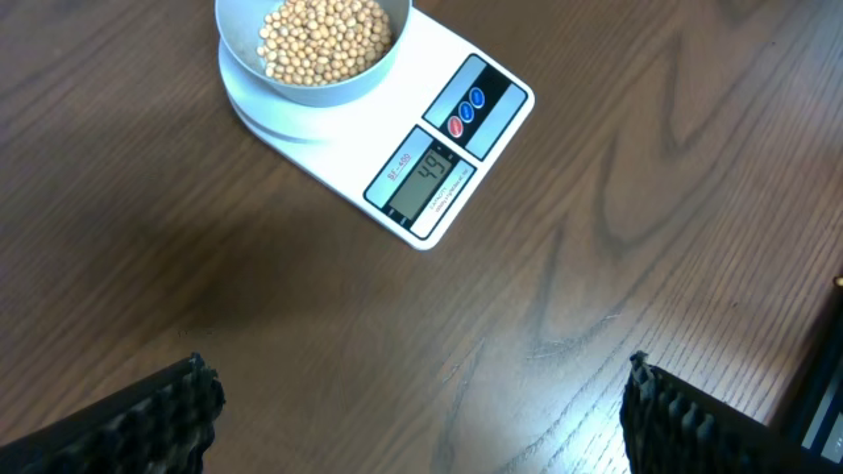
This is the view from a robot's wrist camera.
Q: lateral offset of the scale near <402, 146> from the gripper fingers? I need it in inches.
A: Left by 0.6in
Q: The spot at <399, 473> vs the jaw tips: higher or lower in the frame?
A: Lower
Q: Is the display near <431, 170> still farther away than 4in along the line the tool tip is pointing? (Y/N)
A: Y
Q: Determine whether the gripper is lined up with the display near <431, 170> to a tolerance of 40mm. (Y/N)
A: Y
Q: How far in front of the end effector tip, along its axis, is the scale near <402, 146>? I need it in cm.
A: 23.3cm
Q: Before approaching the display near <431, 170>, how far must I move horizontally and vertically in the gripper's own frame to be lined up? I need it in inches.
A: Right by 0.2in; down by 0.8in
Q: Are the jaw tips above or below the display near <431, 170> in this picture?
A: Below
